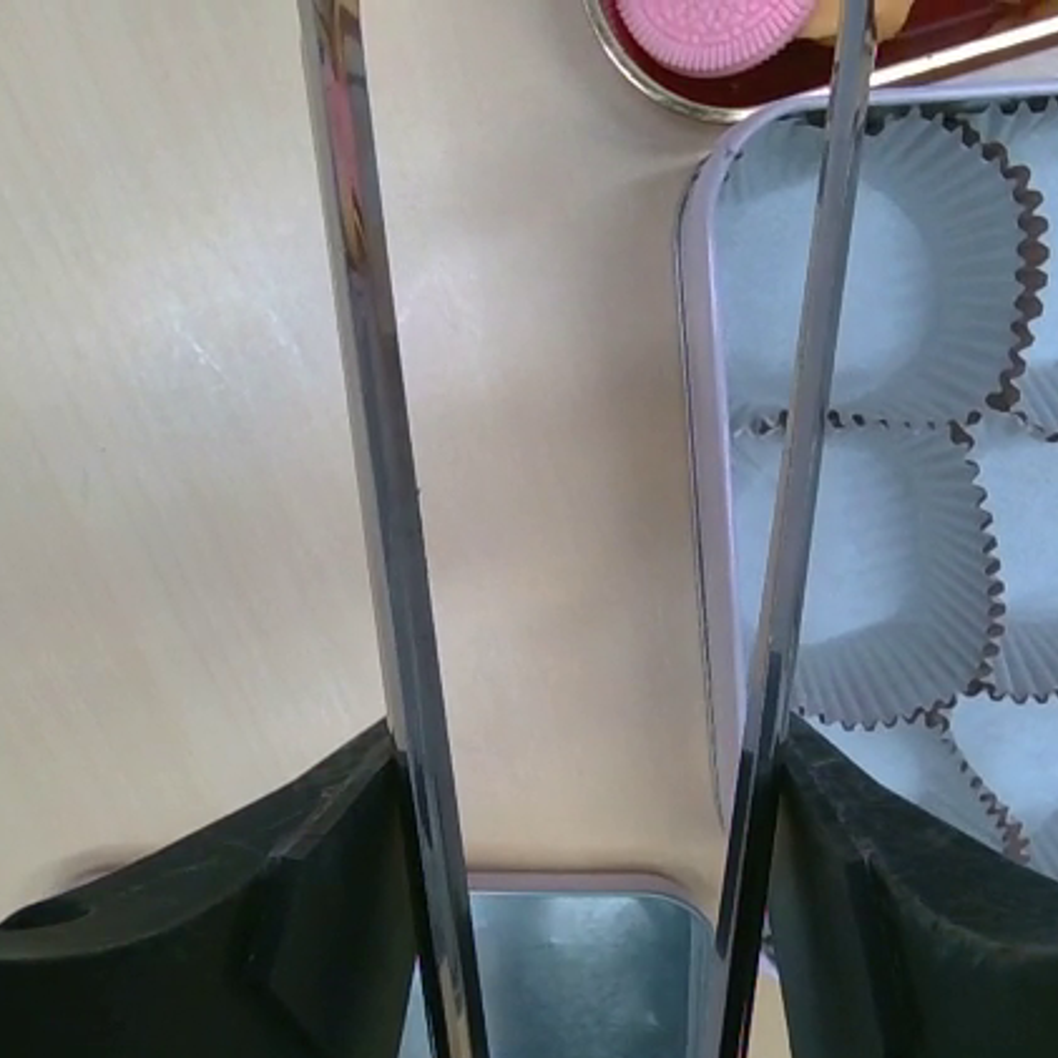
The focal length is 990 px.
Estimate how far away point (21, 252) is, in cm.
21.2
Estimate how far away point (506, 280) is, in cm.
21.8
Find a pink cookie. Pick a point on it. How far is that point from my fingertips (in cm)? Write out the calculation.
Where the fingertips would meet: at (596, 724), depth ≈ 14.9 cm
Pink cookie: at (732, 49), depth ≈ 18.5 cm
Forward = object depth - fingertip depth = 18.5 - 14.9 = 3.6 cm
Right of the fingertips ≈ 2.4 cm
Down from the fingertips ≈ -12.4 cm
Total distance = √(forward² + right² + down²) = √(3.6² + 2.4² + (-12.4)²) = 13.1 cm
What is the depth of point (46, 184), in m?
0.208
